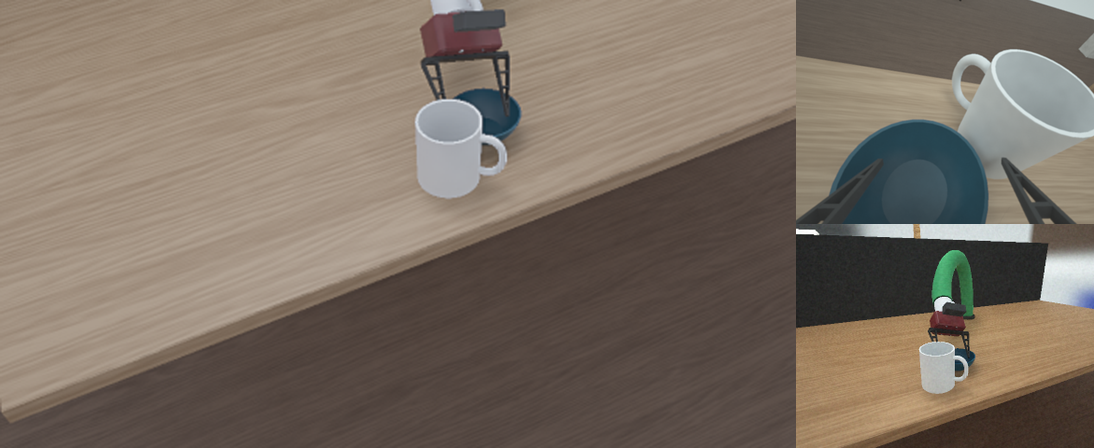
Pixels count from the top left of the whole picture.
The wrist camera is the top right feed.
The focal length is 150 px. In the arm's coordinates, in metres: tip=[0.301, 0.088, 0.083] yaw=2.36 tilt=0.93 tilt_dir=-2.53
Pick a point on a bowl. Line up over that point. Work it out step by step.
Bowl: pixel (916, 184)
Where the gripper would land if it went straight down: (935, 174)
Gap right in the image: about -0.016 m
Gap up in the image: about -0.009 m
Image right, in the arm's axes = (cos(yaw), sin(yaw)) = (cos(2.36), sin(2.36)) = (-0.710, 0.704)
Image up, in the arm's axes = (-sin(yaw), cos(yaw)) = (-0.704, -0.710)
Move = gap right * image right + gap up * image up = -0.016 * (-0.710, 0.704) + (-0.009) * (-0.704, -0.710) = (0.018, -0.005) m
Goal = tip + move = (0.301, 0.088) + (0.018, -0.005) = (0.319, 0.083) m
Length of the move = sqrt(0.018^2 + (-0.005)^2) = 0.019 m
Lined up to begin with (within 0.02 m)? 0.019 < 0.02, so yes
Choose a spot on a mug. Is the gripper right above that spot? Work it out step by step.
Mug: pixel (1038, 97)
Where the gripper would land if it went straight down: (935, 174)
Gap right in the image: about 0.097 m
Gap up in the image: about 0.068 m
Image right, in the arm's axes = (cos(yaw), sin(yaw)) = (cos(2.36), sin(2.36)) = (-0.710, 0.704)
Image up, in the arm's axes = (-sin(yaw), cos(yaw)) = (-0.704, -0.710)
Move = gap right * image right + gap up * image up = 0.097 * (-0.710, 0.704) + 0.068 * (-0.704, -0.710) = (-0.117, 0.020) m
Goal = tip + move = (0.301, 0.088) + (-0.117, 0.020) = (0.184, 0.108) m
Length of the move = sqrt((-0.117)^2 + 0.020^2) = 0.119 m
Lined up (within 0.02 m)? 0.119 >= 0.02, so no
